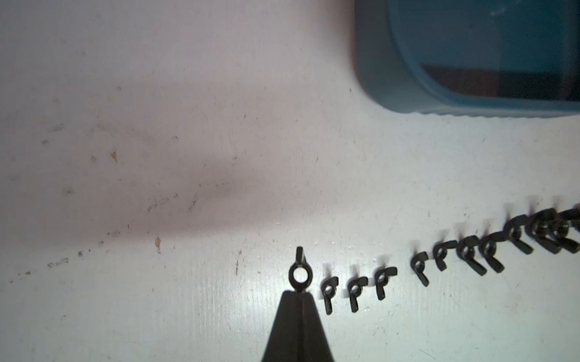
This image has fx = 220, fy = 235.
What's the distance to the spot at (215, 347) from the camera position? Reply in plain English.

It's about 163 millimetres away.

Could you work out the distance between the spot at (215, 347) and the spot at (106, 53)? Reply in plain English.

Around 205 millimetres.

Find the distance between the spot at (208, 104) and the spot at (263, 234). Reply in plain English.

They're about 96 millimetres apart.

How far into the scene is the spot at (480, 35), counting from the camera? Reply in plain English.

186 millimetres, roughly.

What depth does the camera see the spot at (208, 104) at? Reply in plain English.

I'd estimate 158 millimetres.

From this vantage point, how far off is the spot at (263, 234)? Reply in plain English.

About 166 millimetres from the camera.

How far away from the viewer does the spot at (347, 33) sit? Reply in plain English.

Estimated at 171 millimetres.

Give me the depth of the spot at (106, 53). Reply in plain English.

It's 148 millimetres away.

